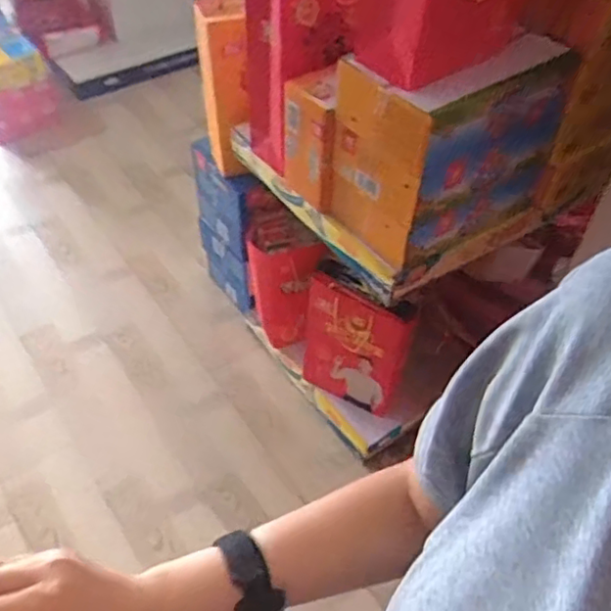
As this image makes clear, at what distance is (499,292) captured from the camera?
171.3 centimetres

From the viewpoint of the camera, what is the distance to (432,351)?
4.561ft

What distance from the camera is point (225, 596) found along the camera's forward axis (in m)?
0.407

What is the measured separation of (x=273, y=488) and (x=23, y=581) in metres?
1.234

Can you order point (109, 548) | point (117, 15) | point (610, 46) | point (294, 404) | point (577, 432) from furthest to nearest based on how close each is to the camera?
point (117, 15)
point (294, 404)
point (109, 548)
point (610, 46)
point (577, 432)

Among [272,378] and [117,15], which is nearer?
[272,378]

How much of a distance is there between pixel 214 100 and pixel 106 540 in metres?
1.036

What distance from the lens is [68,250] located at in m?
2.015

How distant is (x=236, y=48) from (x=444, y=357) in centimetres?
78.1

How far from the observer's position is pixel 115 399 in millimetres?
1705

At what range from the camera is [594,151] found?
3.790ft

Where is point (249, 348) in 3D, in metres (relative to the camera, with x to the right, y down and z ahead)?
(-0.158, 0.119, 1.769)

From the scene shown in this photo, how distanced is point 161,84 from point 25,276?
0.950m

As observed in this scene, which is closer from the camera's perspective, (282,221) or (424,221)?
(424,221)

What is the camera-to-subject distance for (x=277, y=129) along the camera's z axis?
1141mm

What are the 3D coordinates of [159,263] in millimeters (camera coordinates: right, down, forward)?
(-464, -132, 1999)

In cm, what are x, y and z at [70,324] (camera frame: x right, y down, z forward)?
(-68.2, 5.5, 182.6)

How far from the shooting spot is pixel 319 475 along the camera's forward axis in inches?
60.75

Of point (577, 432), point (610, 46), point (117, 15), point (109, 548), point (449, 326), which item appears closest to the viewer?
point (577, 432)

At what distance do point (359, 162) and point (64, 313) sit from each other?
1200 mm

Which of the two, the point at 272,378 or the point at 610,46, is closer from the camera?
the point at 610,46

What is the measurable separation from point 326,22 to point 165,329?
3.445 feet

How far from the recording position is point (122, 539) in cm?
149.6
